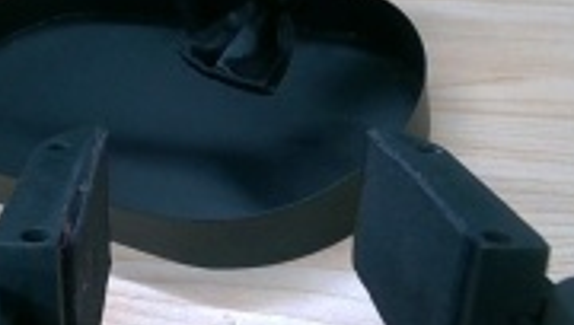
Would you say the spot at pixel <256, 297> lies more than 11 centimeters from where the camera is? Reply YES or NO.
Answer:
YES.
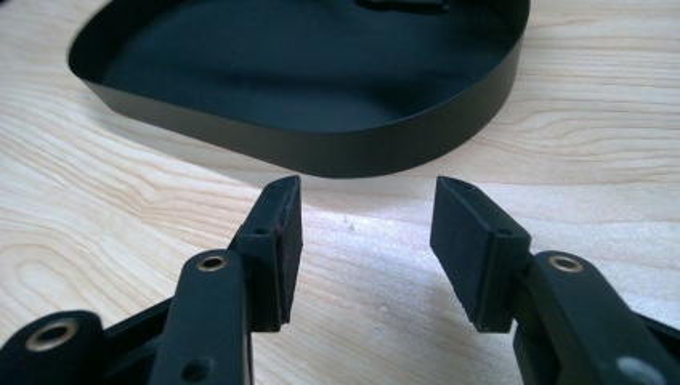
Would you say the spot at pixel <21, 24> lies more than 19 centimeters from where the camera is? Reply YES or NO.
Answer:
YES.
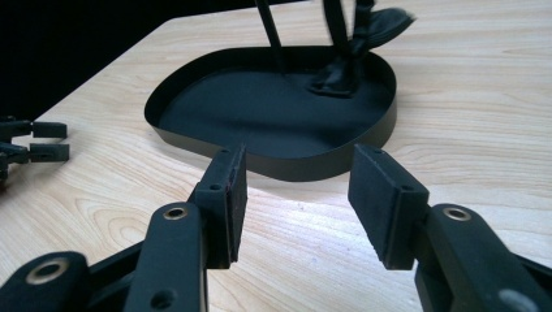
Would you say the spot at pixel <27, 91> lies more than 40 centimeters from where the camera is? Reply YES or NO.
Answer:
YES.
